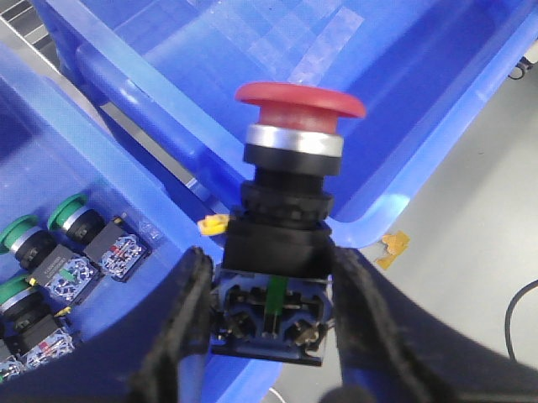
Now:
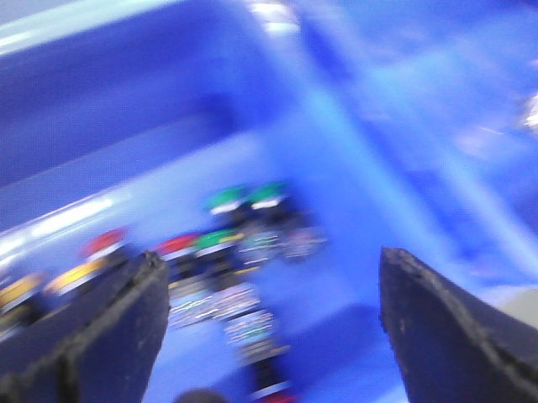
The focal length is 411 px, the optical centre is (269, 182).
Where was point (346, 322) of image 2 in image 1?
hidden
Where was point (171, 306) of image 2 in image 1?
out of view
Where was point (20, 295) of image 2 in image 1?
out of view
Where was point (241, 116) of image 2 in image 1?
[17, 123]
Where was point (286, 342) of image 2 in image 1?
hidden
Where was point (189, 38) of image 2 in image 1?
out of view
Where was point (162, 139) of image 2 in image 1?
out of view
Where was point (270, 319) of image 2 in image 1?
hidden
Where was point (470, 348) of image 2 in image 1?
on the gripper
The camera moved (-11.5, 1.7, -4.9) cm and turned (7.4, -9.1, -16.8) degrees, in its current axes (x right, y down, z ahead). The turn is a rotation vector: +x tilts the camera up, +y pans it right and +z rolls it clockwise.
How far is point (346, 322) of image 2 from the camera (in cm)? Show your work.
In image 1: hidden, so can't triangulate
Depth by eye ≈ 38.4 cm
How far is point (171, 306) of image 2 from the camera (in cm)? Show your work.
In image 1: out of view, so can't triangulate
Depth by eye ≈ 35.3 cm
